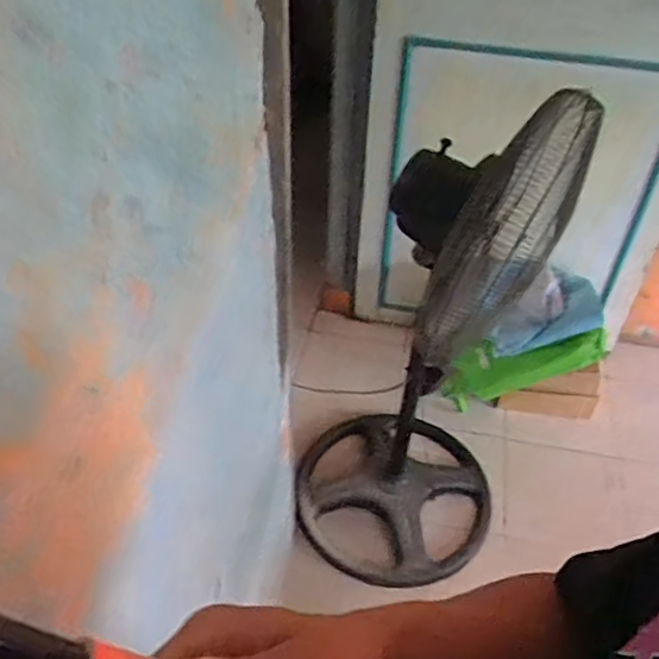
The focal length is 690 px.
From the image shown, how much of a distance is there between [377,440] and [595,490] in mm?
572

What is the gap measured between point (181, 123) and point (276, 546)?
1146 mm

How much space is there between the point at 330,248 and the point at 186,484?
111.6 cm

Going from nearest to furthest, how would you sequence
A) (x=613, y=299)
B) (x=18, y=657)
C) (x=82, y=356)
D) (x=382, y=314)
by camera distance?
(x=18, y=657) → (x=82, y=356) → (x=613, y=299) → (x=382, y=314)

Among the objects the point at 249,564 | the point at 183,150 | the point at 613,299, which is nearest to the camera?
the point at 183,150

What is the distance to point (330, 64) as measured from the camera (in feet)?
5.497

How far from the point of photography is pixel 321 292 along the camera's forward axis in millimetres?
2444

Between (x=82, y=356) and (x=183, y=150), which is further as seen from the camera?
(x=183, y=150)

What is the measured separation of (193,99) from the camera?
0.583 m

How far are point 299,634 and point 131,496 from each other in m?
0.323

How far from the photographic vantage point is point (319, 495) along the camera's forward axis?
1602mm

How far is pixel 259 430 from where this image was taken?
144.0cm

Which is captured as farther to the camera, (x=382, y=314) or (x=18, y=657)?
(x=382, y=314)

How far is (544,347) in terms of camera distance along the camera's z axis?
1762 millimetres

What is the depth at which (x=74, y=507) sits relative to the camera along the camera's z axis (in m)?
0.467

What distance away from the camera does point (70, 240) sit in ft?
1.359

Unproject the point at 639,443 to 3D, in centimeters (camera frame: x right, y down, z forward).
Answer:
(82.5, 30.3, 183.3)

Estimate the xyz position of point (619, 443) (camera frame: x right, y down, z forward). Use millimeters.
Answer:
(774, 304, 1840)

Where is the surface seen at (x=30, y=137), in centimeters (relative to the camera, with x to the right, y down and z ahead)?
(-15.4, -9.9, 35.5)

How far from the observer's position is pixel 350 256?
231.3 cm

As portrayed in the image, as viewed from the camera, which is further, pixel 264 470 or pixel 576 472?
pixel 576 472

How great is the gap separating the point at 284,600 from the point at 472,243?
2.822 feet

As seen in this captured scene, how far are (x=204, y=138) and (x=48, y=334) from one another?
0.286m
